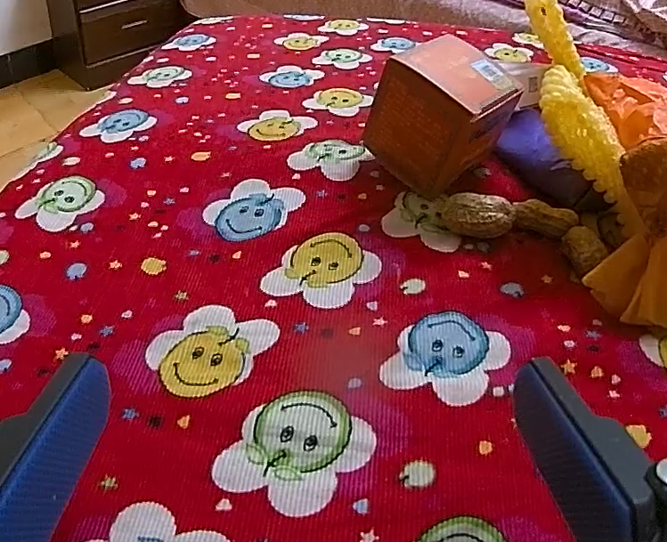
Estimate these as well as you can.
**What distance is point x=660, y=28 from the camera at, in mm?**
Approximately 777 millimeters.

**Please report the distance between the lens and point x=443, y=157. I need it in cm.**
Maybe 20.9 centimeters.

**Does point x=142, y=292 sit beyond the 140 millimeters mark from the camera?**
Yes.

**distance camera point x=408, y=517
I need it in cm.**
Point x=408, y=517 sits about 12.6 centimeters away.

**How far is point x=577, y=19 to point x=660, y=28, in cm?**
I'd say 16.9 centimeters.

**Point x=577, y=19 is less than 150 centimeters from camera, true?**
Yes.

